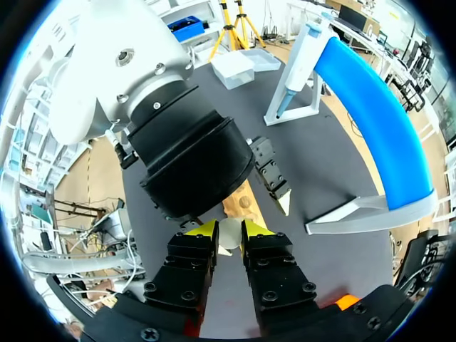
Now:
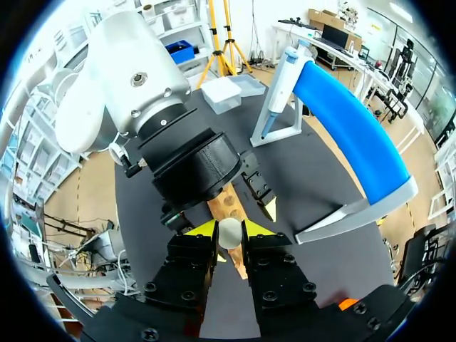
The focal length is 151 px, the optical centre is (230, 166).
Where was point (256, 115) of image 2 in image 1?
[270, 91]
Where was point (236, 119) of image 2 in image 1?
[249, 95]
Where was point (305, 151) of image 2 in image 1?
[322, 134]
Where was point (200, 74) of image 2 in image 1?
[211, 48]
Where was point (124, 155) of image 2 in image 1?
[118, 144]
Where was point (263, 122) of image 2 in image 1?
[278, 100]
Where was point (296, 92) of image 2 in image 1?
[317, 70]
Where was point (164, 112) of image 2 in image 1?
[158, 93]
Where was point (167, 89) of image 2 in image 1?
[159, 65]
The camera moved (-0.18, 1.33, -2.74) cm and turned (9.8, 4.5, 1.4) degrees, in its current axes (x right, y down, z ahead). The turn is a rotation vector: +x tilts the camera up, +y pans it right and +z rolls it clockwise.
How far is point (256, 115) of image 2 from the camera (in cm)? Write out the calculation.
In image 1: (270, 91)
Lens distortion: too large to triangulate
Depth ~ 47.8 cm
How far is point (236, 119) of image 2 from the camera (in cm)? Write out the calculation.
In image 1: (249, 95)
Lens distortion: too large to triangulate
Depth ~ 47.8 cm
